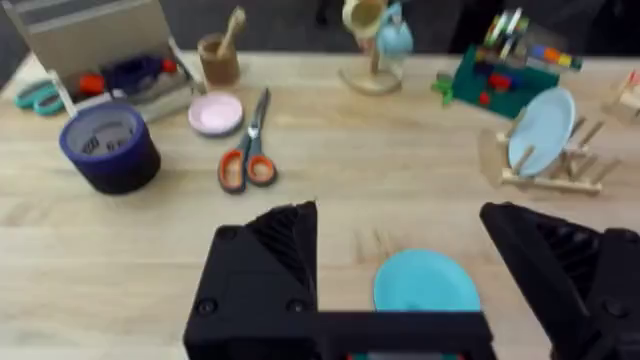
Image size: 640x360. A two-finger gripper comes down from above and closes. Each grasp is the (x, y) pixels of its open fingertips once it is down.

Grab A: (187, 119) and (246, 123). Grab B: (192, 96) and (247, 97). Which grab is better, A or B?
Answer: A

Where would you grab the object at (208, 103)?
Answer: [[187, 125], [246, 112]]

